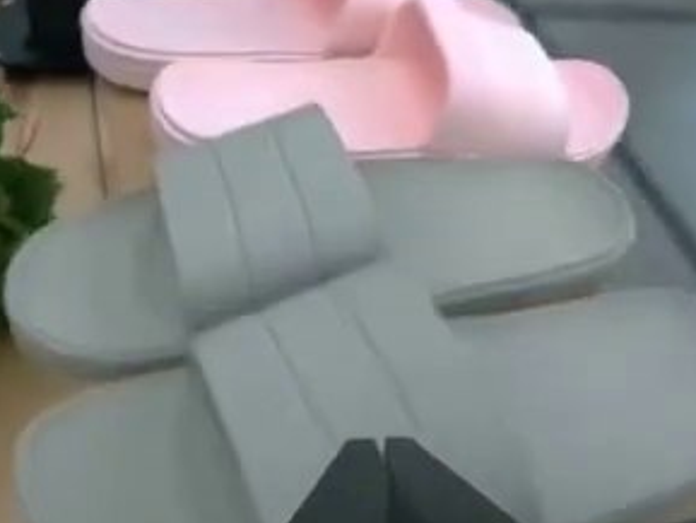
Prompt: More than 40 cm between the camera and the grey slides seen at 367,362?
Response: no

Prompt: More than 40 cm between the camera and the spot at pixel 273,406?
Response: no

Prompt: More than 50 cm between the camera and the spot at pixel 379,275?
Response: no

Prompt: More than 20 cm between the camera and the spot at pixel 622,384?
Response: yes

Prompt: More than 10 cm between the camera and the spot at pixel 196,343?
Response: yes

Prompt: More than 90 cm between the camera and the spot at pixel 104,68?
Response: no

